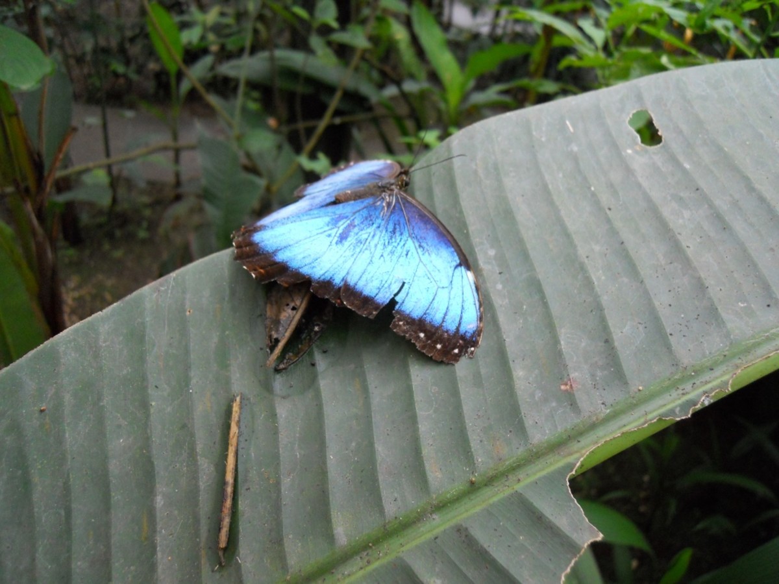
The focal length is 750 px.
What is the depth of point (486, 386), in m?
0.298
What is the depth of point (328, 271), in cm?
31.2
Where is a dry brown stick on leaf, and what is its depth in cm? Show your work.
Location: (229, 479)
Edges: (219, 564), (238, 394)
Size in the image = √((238 − 219)² + (564 − 394)²) = 171 px
Actual size ≈ 6.3 cm
Distance from the camera = focal length × actual size / size in the image = 750 × 6.3 / 171 = 27.6 cm
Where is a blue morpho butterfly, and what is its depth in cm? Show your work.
Location: (370, 256)
Edges: (280, 209), (480, 312)
Size in the image = √((480 − 280)² + (312 − 209)²) = 225 px
Actual size ≈ 9.6 cm
Distance from the camera = focal length × actual size / size in the image = 750 × 9.6 / 225 = 32.0 cm
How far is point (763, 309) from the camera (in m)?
0.299
